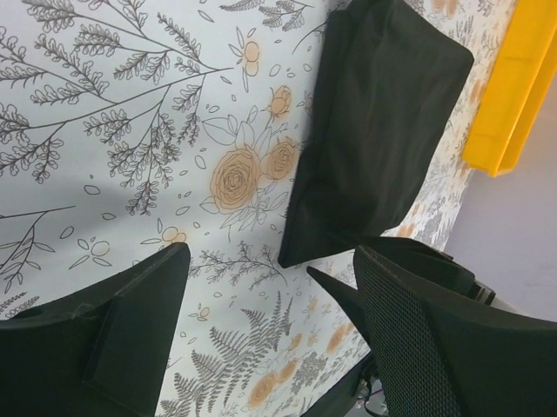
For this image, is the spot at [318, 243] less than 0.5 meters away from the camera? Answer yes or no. Yes.
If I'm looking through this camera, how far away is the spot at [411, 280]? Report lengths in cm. 10.2 centimeters or so.
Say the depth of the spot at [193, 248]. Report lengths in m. 0.201 meters or so.
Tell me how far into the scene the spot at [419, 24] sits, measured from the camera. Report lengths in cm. 26.3 centimeters or so.
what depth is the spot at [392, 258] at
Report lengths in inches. I'd estimate 9.5 inches.
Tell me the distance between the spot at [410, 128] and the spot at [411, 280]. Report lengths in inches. My estimate is 10.3 inches.
